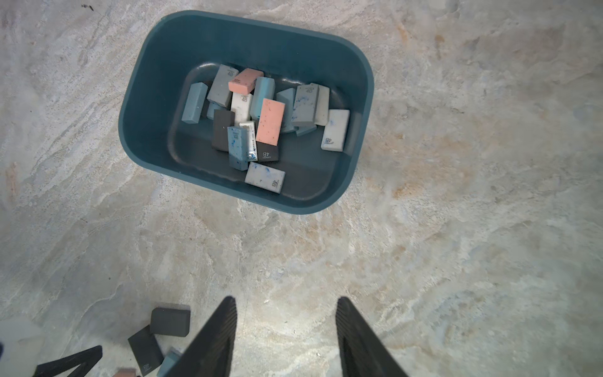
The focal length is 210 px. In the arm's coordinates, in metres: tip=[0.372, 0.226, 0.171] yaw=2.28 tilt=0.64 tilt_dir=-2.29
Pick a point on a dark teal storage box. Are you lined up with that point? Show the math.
Dark teal storage box: pixel (156, 107)
Where the gripper would land if lowered straight down: (303, 259)
Gap right in the image ≈ -0.171 m
Gap up in the image ≈ 0.164 m
Image right, in the arm's axes = (cos(yaw), sin(yaw)) = (cos(2.28), sin(2.28)) = (-0.651, 0.759)
Image up, in the arm's axes = (-sin(yaw), cos(yaw)) = (-0.759, -0.651)
Move = gap right × image right + gap up × image up = -0.171 × (-0.651, 0.759) + 0.164 × (-0.759, -0.651) = (-0.013, -0.237) m
Goal = tip + move = (0.372, 0.226) + (-0.013, -0.237) = (0.359, -0.011) m
Distance to move = √((-0.013)² + (-0.237)²) = 0.237 m
Lined up (within 0.02 m)? 0.237 ≥ 0.02, so no
